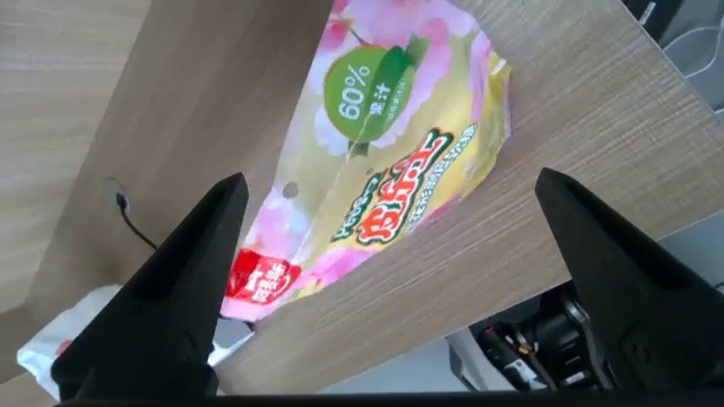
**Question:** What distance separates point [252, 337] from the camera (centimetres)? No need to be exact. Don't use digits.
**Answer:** Fifty centimetres.

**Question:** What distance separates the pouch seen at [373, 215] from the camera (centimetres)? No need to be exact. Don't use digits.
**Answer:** Twenty centimetres.

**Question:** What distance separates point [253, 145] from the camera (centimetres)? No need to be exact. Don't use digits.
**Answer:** Forty-one centimetres.

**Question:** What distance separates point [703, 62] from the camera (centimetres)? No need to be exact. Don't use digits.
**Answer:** Seventy-eight centimetres.

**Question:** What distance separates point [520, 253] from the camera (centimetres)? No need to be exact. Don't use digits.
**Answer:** Thirty-one centimetres.

